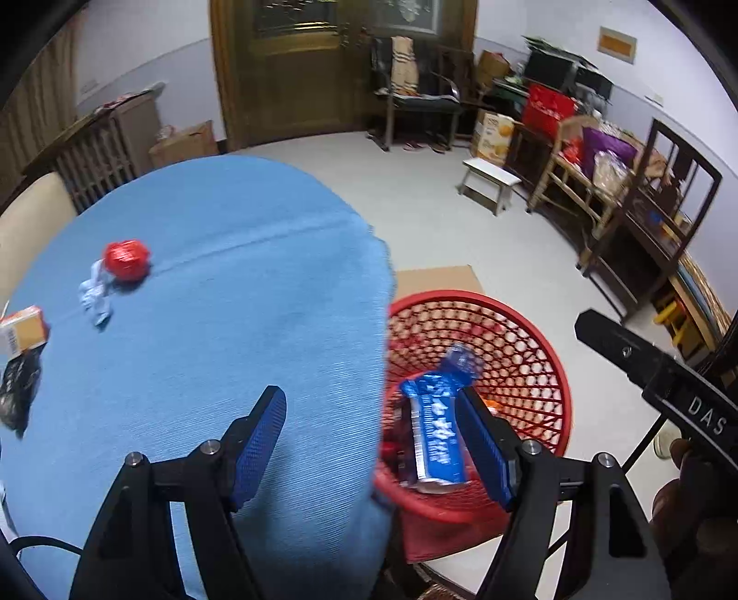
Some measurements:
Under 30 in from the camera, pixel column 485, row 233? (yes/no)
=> No.
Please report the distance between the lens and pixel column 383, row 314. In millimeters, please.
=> Close to 235 mm.
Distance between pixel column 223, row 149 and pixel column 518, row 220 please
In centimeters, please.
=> About 237.3 cm, straight-line.
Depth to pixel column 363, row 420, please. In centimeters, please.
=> About 17.7 cm.
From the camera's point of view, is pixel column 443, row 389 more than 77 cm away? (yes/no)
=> No.
